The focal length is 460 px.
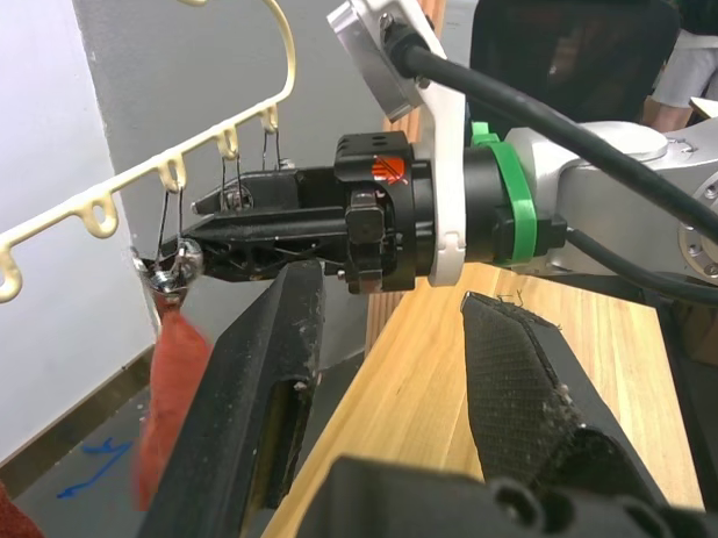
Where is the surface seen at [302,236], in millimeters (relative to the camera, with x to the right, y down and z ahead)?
(-20, -11, 159)

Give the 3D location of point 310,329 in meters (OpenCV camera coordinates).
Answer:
(-0.008, 0.010, 0.073)

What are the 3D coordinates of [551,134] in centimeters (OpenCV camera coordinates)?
(4.5, -3.2, 10.7)

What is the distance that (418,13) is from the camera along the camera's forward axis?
129 millimetres

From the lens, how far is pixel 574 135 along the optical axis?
105mm

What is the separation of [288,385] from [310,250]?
0.331ft

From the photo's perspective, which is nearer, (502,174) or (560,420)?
(560,420)

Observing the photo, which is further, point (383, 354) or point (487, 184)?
point (383, 354)

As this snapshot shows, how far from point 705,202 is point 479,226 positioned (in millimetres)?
79

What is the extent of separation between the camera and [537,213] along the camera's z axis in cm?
16.0

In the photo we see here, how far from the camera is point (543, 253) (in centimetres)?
16.4

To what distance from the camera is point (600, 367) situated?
0.390 meters

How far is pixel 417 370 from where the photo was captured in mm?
413

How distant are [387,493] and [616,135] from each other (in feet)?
0.574

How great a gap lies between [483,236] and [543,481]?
110mm

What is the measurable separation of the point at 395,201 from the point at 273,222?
0.142 ft

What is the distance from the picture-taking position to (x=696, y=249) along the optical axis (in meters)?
0.164

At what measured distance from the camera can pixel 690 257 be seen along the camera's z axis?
166 millimetres

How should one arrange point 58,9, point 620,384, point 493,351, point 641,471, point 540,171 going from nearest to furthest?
1. point 641,471
2. point 493,351
3. point 540,171
4. point 620,384
5. point 58,9

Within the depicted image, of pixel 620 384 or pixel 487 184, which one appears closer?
pixel 487 184

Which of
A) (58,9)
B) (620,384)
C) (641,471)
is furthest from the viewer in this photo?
(58,9)

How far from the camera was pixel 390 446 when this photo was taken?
13.95 inches

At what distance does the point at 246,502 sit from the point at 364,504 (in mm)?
17
